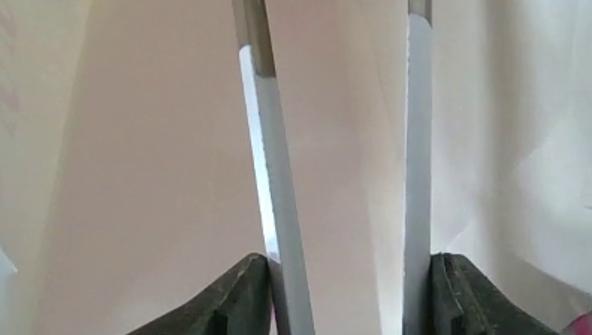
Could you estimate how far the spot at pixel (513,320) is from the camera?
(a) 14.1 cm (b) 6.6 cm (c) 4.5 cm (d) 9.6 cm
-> (d)
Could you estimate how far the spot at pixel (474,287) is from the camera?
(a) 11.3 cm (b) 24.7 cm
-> (a)
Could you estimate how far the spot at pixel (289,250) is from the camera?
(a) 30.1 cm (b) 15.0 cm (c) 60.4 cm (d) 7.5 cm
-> (b)
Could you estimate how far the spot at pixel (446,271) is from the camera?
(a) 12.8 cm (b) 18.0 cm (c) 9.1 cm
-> (a)
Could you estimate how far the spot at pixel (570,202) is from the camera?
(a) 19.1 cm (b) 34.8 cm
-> (a)
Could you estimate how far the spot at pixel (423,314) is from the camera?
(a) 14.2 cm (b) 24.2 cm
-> (a)
